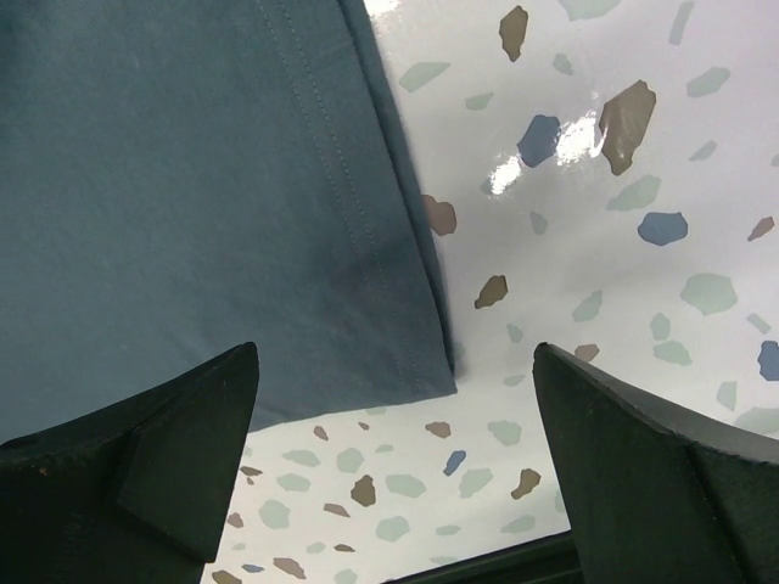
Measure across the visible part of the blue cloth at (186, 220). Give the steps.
Real size ≈ 15.4 cm
Edges: (7, 220), (425, 220)
Size in the image = 425 − 7 = 418 px
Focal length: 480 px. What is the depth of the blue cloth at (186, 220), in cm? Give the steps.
Distance = focal length × real size ÷ size in the image = 480 × 15.4 ÷ 418 = 17.7 cm
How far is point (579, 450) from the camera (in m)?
0.112
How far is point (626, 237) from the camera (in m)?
0.159
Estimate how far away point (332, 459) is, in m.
0.216
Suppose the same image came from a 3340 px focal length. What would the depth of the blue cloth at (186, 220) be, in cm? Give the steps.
Distance = focal length × real size ÷ size in the image = 3340 × 15.4 ÷ 418 = 123.1 cm
